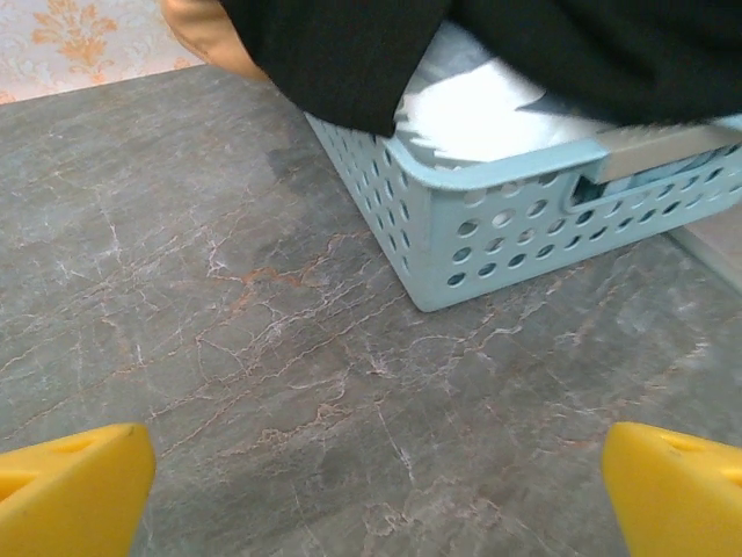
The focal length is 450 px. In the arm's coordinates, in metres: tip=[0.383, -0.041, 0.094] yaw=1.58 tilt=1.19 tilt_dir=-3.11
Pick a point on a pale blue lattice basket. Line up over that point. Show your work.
Pale blue lattice basket: at (522, 221)
Where the gripper would land: (389, 535)
Error right in the image ≈ 0.053 m
Error up in the image ≈ 0.093 m
Image right, in the arm's axes = (cos(yaw), sin(yaw)) = (cos(1.58), sin(1.58)) = (-0.009, 1.000)
Image up, in the arm's axes = (-sin(yaw), cos(yaw)) = (-1.000, -0.009)
Move = error right * image right + error up * image up = 0.053 * (-0.009, 1.000) + 0.093 * (-1.000, -0.009) = (-0.093, 0.052) m
New position = tip + move = (0.383, -0.041) + (-0.093, 0.052) = (0.290, 0.011) m
Length of the move = sqrt((-0.093)^2 + 0.052^2) = 0.107 m
Lined up already (within 0.02 m)? 0.107 >= 0.02, so no
